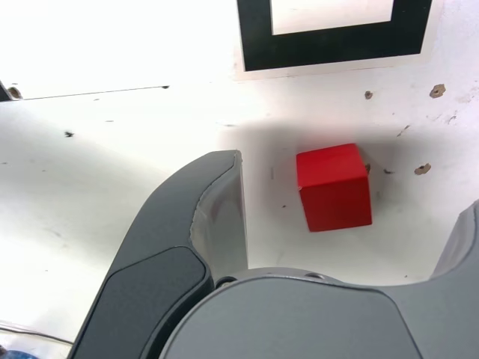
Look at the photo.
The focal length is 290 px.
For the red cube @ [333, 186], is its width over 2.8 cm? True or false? True.
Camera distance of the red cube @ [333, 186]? Roughly 0.171 m.
